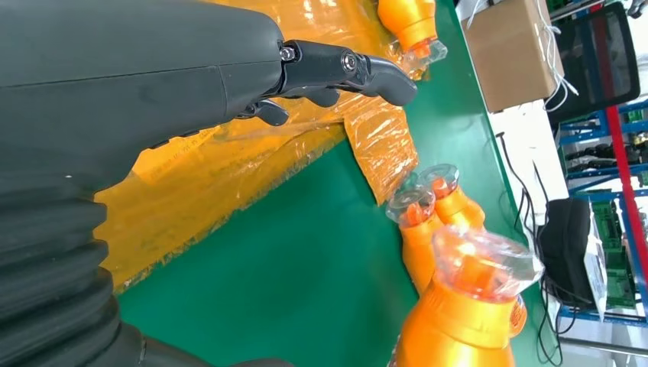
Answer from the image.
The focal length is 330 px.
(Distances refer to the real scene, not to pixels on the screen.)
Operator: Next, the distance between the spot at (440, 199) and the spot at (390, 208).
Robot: About 6.8cm apart.
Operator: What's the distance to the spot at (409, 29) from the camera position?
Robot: About 40.2cm.
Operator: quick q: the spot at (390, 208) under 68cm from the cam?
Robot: Yes
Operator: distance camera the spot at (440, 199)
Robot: It's roughly 40.5cm from the lens.
